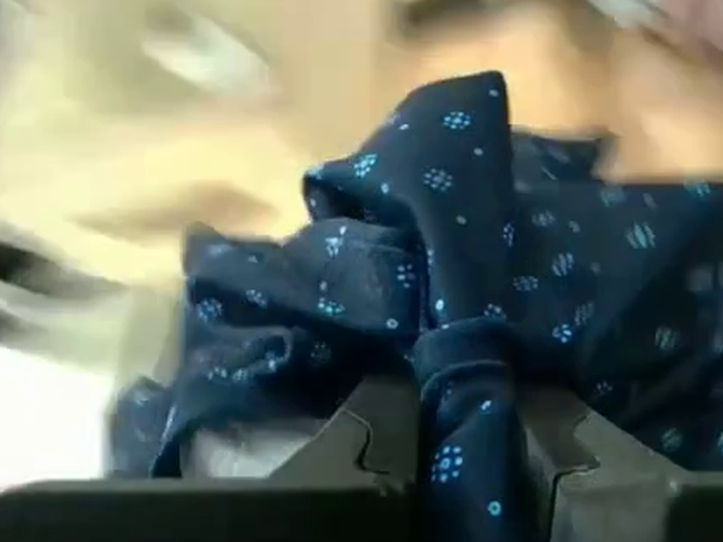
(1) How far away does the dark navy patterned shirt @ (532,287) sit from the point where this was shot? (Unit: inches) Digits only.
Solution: 4.0
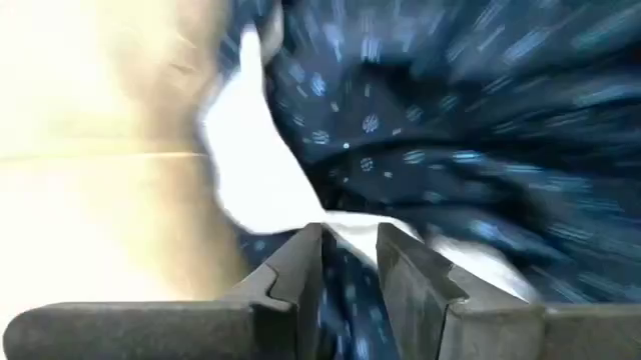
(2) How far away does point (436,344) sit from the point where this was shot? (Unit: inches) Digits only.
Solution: 2.5
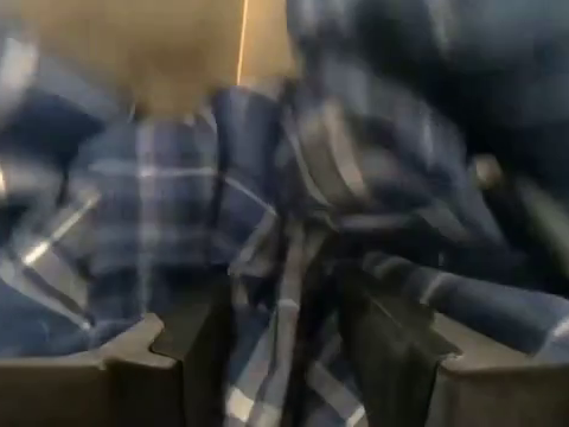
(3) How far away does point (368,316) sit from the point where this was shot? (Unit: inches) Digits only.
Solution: 3.3
